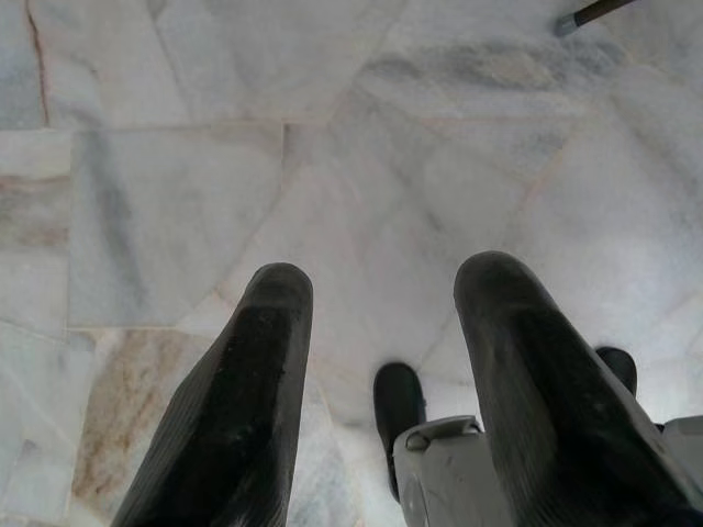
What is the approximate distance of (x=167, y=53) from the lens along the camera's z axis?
0.705m

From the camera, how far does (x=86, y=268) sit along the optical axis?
68.7 cm

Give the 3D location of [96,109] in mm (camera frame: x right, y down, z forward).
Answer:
(-419, -254, 710)

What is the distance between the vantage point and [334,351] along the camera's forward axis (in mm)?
649

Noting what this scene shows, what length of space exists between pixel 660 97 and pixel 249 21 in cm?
63.6

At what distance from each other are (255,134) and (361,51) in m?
0.208

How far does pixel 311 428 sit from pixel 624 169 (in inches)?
23.44

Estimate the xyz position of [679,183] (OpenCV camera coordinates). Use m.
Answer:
(0.474, -0.121, 0.647)

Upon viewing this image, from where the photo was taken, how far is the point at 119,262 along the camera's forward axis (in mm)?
685

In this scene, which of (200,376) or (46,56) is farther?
(46,56)

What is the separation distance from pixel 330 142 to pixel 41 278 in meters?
0.499

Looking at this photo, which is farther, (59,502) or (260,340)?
(59,502)

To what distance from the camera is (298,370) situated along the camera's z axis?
2.79 inches

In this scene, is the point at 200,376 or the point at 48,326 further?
the point at 48,326

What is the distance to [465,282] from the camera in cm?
10.0

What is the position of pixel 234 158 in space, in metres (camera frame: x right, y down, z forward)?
(-0.187, -0.166, 0.682)

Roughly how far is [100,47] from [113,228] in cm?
30.2

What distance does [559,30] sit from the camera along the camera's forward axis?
0.660 meters

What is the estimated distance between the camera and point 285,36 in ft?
2.260

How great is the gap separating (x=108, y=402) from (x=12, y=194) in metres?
0.367

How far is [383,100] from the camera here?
2.208 feet
